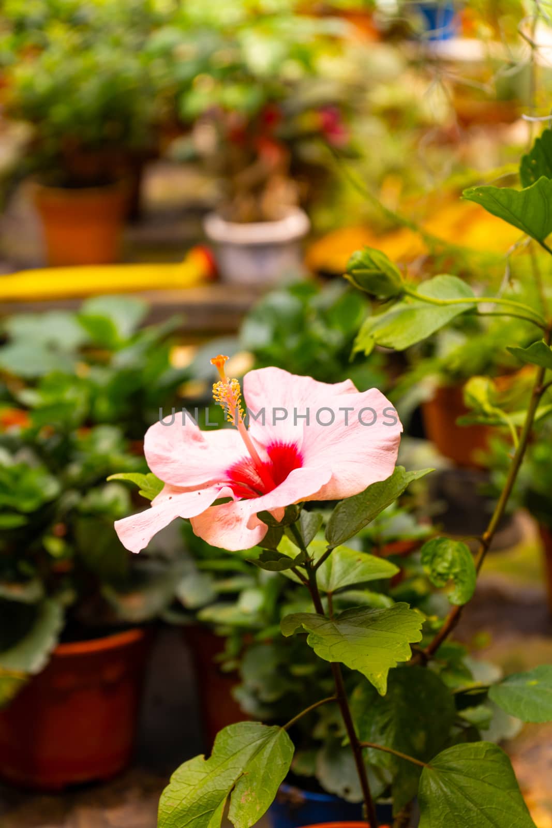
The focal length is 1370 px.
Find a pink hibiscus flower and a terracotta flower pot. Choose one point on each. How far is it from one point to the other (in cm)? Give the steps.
Pink hibiscus flower: at (264, 455), depth ≈ 62.9 cm
Terracotta flower pot: at (212, 681), depth ≈ 96.5 cm
Offset in the image plane ≈ 17.3 cm
Depth offset = 96.5 − 62.9 = 33.6 cm
Total distance = √(offset in the image plane² + depth offset²) = √(17.3² + 33.6²) = 37.8 cm
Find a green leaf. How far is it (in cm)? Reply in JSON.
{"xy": [404, 724], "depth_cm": 67.1}
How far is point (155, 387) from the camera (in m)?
1.038
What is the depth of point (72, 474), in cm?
97.4
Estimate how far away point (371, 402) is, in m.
0.606
